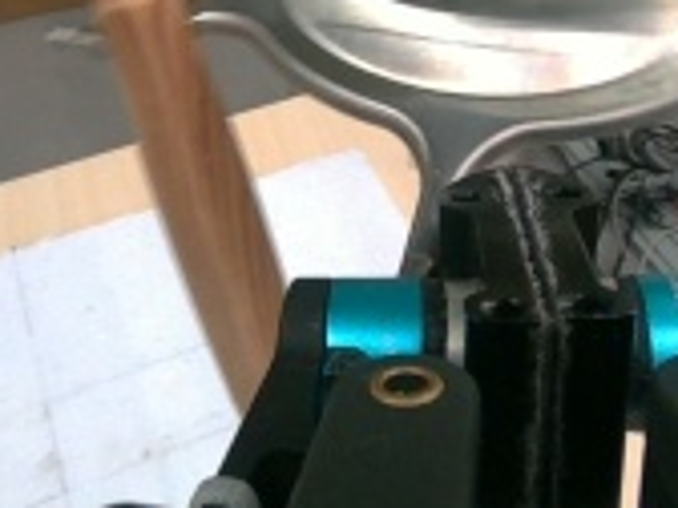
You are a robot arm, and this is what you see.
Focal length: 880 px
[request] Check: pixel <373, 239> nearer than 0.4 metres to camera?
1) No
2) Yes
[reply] 1
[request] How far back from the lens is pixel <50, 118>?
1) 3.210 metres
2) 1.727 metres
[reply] 2
